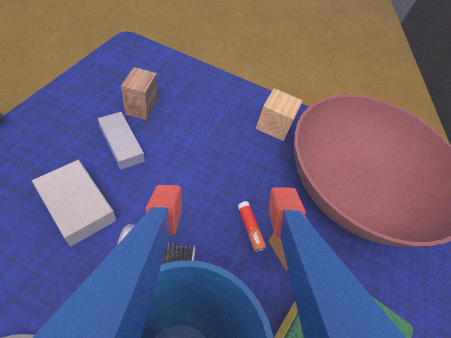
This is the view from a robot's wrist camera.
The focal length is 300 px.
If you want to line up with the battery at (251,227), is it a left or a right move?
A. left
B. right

B

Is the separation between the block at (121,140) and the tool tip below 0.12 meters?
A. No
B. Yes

A

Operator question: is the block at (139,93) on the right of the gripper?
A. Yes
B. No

B

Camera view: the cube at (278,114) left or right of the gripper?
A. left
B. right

B

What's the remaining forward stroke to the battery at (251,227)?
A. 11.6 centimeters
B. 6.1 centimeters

A

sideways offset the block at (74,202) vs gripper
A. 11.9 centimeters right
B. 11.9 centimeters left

B

